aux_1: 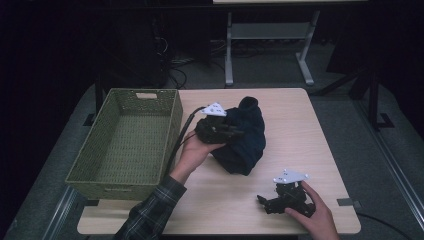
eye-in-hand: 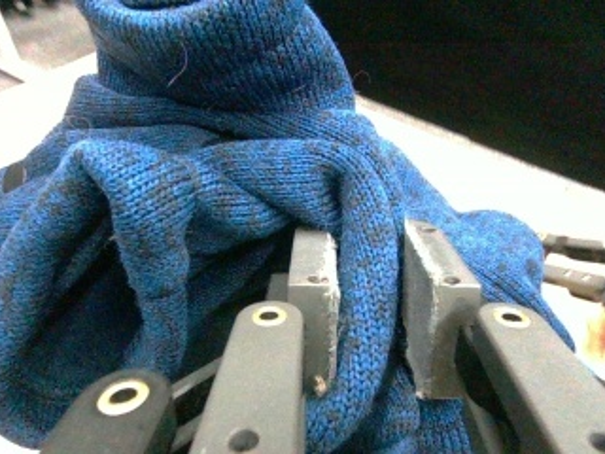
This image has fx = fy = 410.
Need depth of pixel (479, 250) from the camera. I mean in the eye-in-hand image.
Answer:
10.2 cm
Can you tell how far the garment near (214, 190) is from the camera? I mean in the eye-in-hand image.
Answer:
9.1 cm
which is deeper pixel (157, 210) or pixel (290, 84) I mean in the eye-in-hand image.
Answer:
pixel (290, 84)
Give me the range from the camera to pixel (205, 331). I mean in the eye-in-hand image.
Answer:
10.5 cm
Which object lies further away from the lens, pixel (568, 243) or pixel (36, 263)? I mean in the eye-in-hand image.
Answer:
pixel (568, 243)
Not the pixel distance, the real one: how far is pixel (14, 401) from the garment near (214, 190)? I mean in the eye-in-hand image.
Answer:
6.1 cm
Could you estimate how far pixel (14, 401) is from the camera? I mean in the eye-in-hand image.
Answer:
9.0 cm
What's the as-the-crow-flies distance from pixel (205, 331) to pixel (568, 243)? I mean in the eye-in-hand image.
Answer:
24.0 cm
